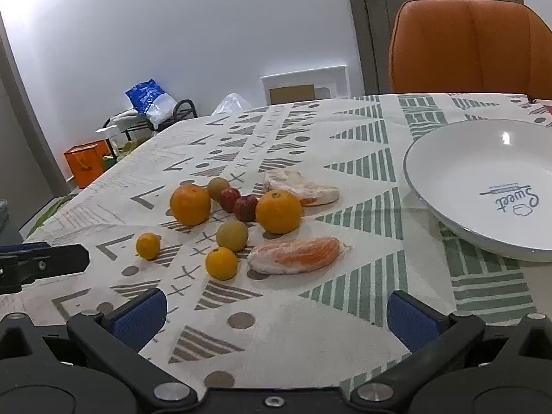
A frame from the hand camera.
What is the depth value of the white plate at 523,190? It's 0.25 meters away.
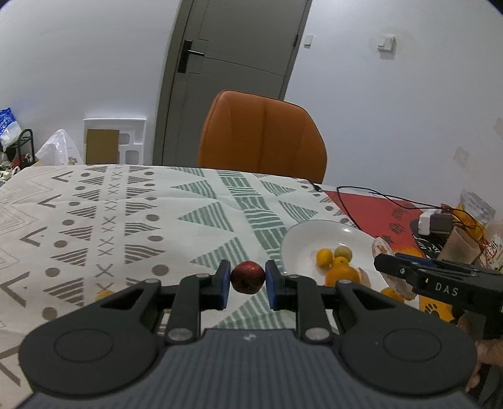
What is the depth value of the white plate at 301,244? It's 0.30 meters away.
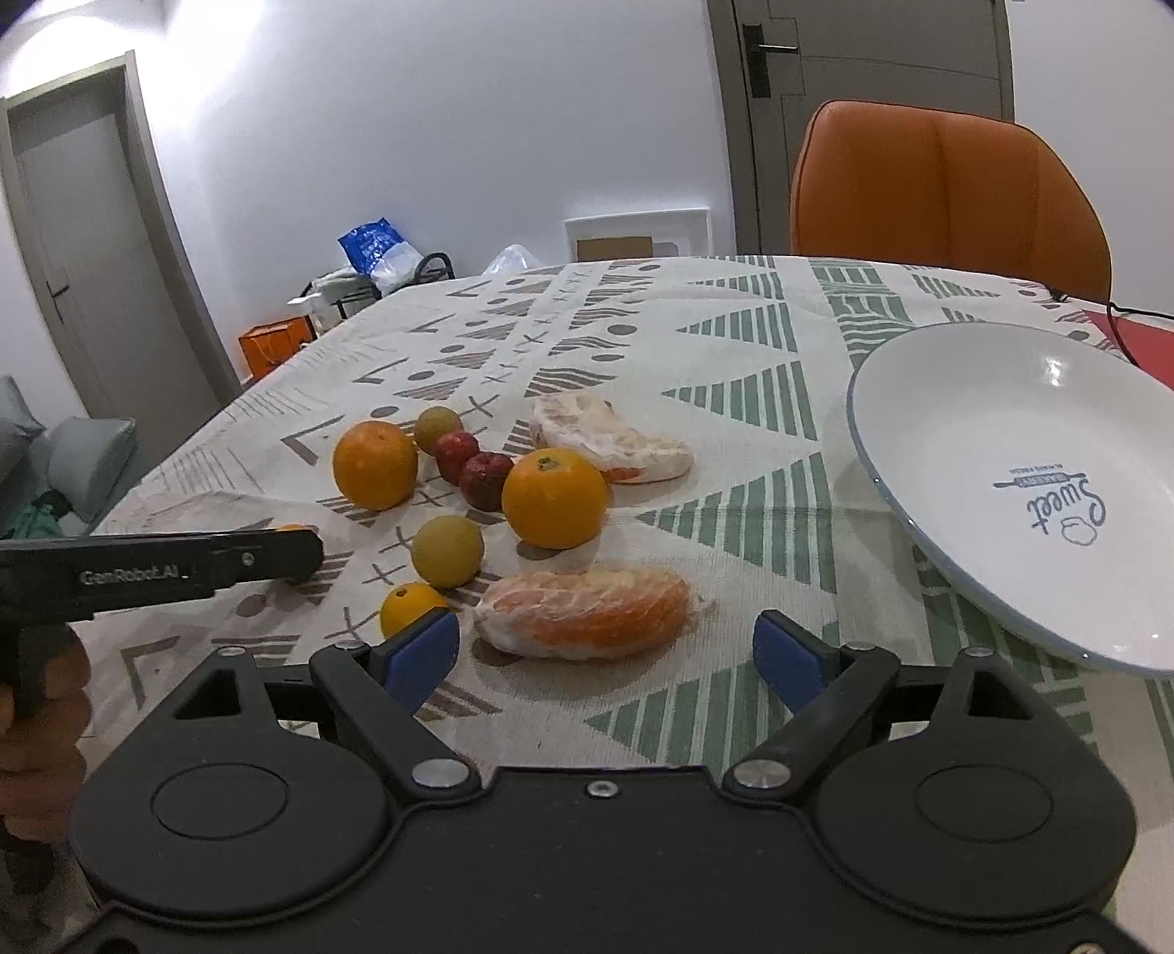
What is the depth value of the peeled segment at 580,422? It's 0.24 meters away.
